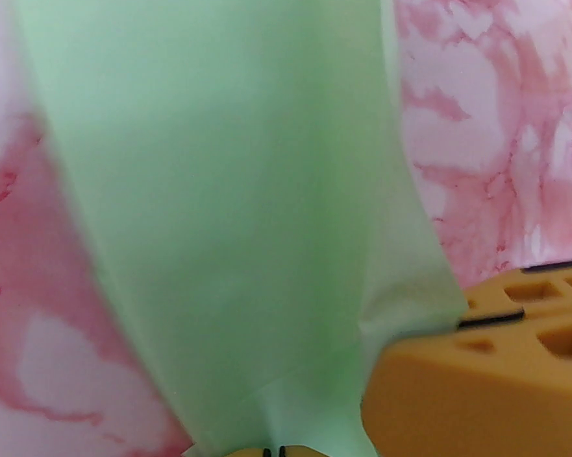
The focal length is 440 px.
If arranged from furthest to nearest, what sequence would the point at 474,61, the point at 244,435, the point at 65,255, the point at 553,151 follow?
the point at 553,151
the point at 474,61
the point at 244,435
the point at 65,255

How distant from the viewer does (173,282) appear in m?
0.077

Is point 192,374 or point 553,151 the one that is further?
point 553,151

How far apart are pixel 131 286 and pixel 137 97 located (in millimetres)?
33

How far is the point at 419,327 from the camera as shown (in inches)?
2.49

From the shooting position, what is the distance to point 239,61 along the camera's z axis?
0.081 meters

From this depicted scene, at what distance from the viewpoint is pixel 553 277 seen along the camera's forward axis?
0.072m

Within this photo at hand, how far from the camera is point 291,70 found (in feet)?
0.286

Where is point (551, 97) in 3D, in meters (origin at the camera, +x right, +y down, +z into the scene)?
(0.125, -0.063, 0.170)

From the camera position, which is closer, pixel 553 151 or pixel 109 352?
pixel 109 352

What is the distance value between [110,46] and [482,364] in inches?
2.99

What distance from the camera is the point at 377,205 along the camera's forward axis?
101 mm

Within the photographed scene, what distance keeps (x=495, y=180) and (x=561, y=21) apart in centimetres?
14.3

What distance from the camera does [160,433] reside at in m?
0.077

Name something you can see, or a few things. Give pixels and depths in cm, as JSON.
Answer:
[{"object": "folded pale green paper sheet", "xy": [217, 171], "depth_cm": 8.0}]

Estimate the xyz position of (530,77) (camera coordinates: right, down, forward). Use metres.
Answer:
(0.104, -0.065, 0.155)

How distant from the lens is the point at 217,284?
82 mm

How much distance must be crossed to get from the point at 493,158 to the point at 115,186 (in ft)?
0.394
